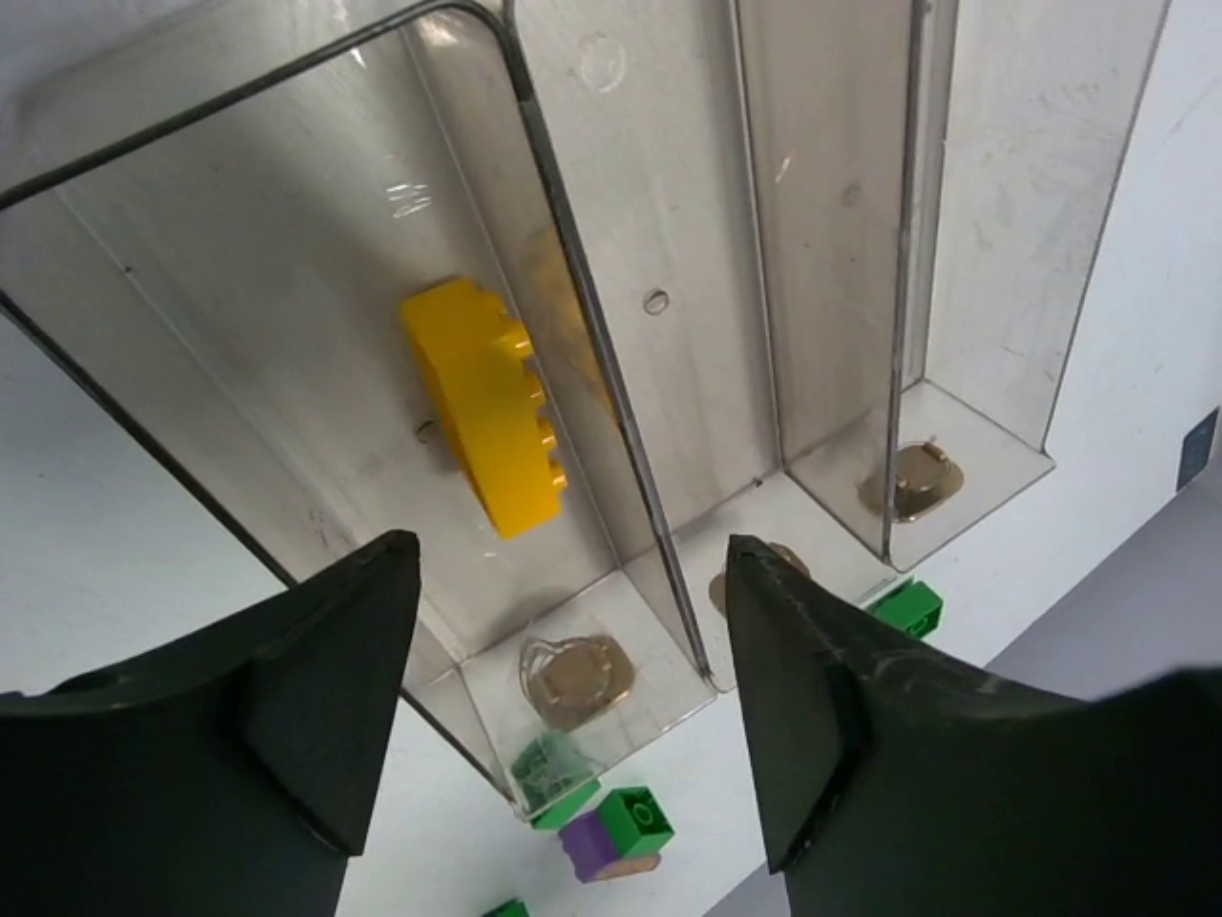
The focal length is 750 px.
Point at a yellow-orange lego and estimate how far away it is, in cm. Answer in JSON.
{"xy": [468, 344], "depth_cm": 17.7}
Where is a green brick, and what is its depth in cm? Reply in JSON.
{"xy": [631, 812], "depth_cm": 42.6}
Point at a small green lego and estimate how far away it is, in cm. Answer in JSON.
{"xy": [909, 610], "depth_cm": 44.5}
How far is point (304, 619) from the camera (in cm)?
9.7
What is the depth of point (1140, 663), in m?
0.650
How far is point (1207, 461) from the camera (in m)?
0.618
